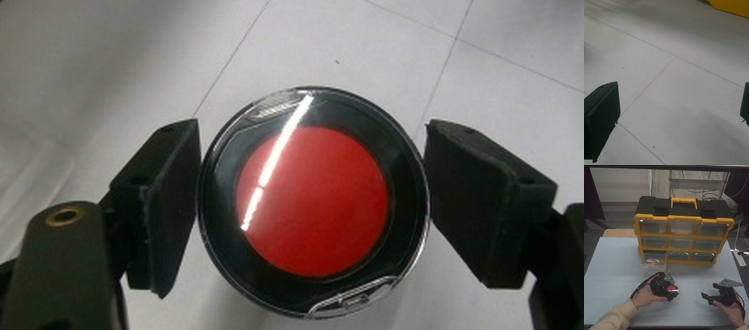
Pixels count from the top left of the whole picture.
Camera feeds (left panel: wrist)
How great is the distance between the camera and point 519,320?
0.459ft

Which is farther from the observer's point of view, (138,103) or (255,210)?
(138,103)

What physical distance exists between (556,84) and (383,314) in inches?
5.53

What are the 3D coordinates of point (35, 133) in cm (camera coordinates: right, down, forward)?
(-11.1, -1.4, 15.7)

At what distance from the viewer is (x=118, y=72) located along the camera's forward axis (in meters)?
0.169

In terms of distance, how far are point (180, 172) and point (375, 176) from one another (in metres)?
0.048

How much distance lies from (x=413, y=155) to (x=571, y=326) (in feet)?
0.149

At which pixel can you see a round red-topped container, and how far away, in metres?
(315, 203), 0.088 metres

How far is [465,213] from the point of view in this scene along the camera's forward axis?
0.086m

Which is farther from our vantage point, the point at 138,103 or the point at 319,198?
the point at 138,103

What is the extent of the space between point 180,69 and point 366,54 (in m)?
0.089

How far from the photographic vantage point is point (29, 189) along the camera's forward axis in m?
0.148

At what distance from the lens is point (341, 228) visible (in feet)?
0.286

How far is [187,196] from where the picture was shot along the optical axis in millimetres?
93

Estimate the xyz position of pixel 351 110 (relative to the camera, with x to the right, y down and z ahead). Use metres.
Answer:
(0.015, -0.014, 0.094)

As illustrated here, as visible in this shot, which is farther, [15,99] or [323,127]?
[15,99]

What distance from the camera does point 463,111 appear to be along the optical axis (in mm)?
171

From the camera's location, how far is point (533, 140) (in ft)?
0.549
